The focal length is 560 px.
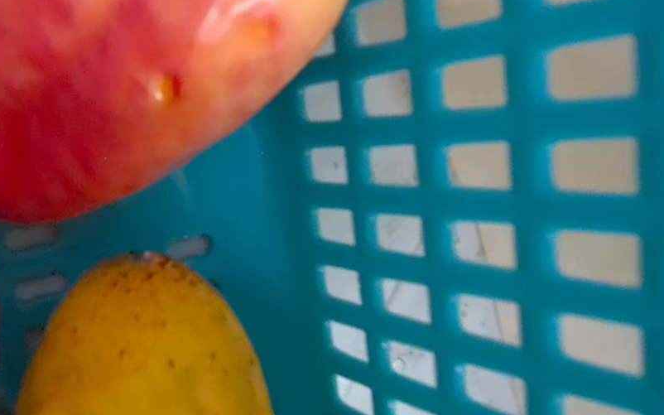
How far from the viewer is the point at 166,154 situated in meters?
0.071

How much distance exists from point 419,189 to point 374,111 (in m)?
0.013

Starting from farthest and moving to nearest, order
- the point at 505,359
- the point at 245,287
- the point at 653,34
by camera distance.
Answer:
the point at 245,287, the point at 505,359, the point at 653,34

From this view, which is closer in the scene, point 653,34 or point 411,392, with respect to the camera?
point 653,34

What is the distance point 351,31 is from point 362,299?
4.2cm

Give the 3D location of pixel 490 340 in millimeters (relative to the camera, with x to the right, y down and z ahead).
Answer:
(21, 18, 90)

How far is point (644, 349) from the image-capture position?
7.6cm

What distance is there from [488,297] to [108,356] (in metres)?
0.055

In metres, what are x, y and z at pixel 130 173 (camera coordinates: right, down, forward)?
(-0.027, -0.004, 0.072)

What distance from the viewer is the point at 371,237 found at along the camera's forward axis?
0.099 m

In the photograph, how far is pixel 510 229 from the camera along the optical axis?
0.273 ft

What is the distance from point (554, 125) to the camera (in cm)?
7.7

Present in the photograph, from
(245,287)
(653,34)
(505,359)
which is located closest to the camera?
(653,34)

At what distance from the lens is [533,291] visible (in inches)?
3.28

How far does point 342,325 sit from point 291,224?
0.020 metres

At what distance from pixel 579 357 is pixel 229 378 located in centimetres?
4.5

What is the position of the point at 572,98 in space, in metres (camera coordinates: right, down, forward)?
(0.026, -0.012, 0.075)

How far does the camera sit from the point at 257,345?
0.387ft

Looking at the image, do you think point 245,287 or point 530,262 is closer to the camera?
point 530,262

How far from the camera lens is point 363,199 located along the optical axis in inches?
3.86

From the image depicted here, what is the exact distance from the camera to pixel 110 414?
72 mm

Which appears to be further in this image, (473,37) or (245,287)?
(245,287)

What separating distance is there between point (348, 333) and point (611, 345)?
42 millimetres
